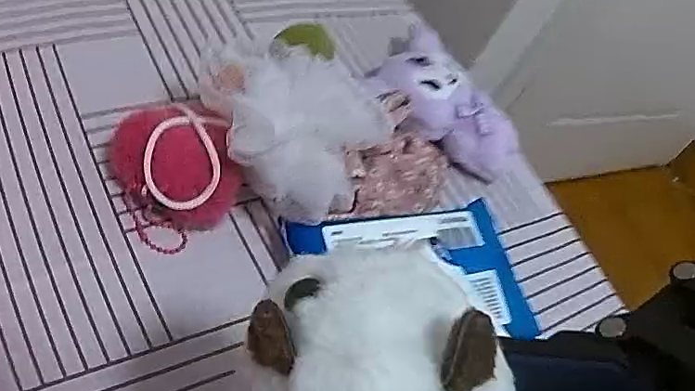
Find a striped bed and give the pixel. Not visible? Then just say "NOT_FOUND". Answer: <73, 279>
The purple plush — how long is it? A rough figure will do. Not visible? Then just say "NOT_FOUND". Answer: About 10cm
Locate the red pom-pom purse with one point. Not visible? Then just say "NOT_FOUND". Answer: <175, 162>
